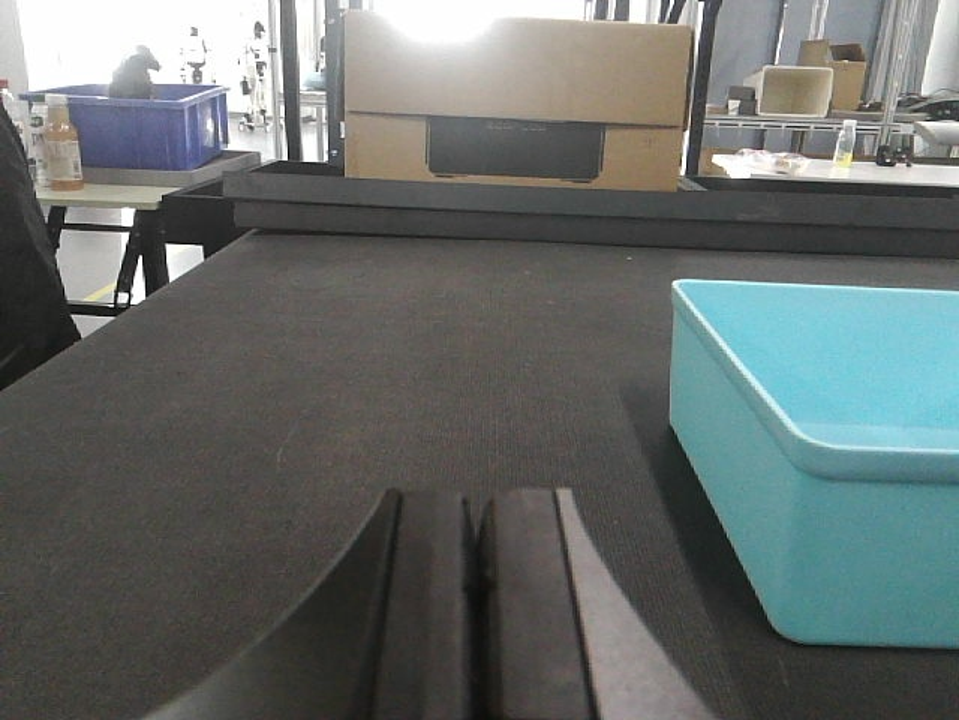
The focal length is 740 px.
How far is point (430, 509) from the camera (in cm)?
10.0
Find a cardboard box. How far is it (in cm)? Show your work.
Position in the image: (519, 98)
Edge pixels: (344, 94), (686, 108)
Apparent size = √((686 - 344)² + (108 - 94)²) = 342 px
Real size ≈ 46.7 cm
Depth = focal length · real size / apparent size = 740 · 46.7 / 342 = 101.0 cm
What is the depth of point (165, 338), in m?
0.647
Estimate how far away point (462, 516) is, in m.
0.099
